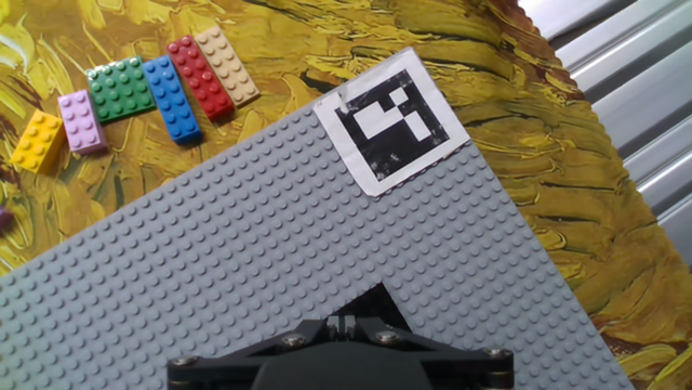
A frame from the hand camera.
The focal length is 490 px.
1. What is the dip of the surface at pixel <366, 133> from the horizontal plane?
roughly 1°
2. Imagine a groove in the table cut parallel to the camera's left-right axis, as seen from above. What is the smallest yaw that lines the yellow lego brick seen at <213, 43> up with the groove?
roughly 58°
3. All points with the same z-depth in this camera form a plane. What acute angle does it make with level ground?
roughly 9°
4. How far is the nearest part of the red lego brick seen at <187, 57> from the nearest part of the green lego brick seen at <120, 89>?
roughly 1.7 centimetres
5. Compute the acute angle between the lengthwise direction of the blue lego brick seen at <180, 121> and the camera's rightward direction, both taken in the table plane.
roughly 67°
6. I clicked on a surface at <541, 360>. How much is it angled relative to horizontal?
roughly 1°
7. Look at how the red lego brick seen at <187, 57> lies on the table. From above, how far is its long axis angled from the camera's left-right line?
roughly 58°
